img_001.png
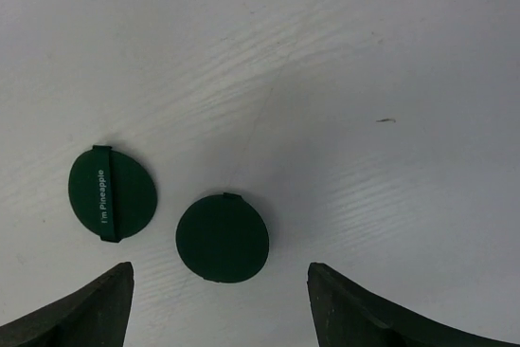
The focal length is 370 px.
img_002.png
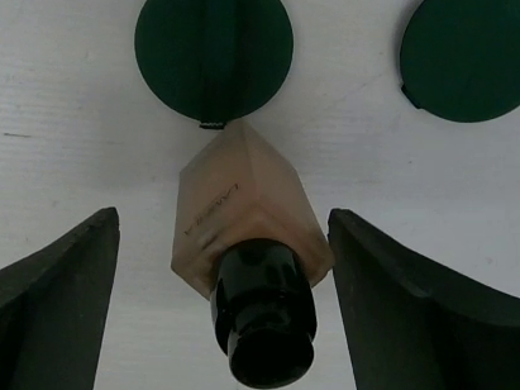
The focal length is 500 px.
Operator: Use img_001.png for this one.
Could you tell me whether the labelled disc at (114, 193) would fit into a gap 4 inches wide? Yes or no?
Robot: Yes.
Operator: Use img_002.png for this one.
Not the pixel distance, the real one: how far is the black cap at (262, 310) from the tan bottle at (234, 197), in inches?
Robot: 1.5 inches.
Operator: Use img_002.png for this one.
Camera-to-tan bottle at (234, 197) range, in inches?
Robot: 5.2 inches.
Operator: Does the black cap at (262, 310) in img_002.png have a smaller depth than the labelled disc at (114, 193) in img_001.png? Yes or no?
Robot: Yes.
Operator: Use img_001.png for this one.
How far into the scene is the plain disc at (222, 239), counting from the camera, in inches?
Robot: 8.1 inches.
